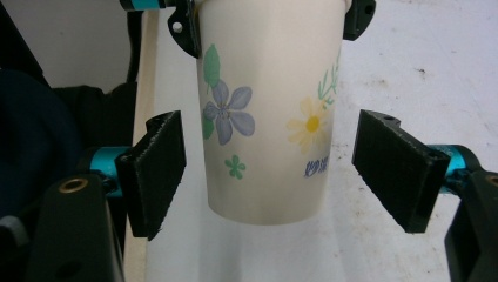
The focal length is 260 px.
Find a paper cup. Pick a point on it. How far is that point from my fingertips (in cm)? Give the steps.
Where the fingertips would meet: pixel (269, 160), depth ≈ 11.2 cm
Paper cup: pixel (271, 39), depth ≈ 8.5 cm
Forward = object depth − fingertip depth = 8.5 − 11.2 = -2.7 cm
Right of the fingertips ≈ -0.1 cm
Down from the fingertips ≈ -4.2 cm
Distance = √(forward² + right² + down²) = √((-2.7)² + (-0.1)² + (-4.2)²) = 5.0 cm
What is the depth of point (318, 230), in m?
0.172
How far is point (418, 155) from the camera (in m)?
0.071
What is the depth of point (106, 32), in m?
1.065
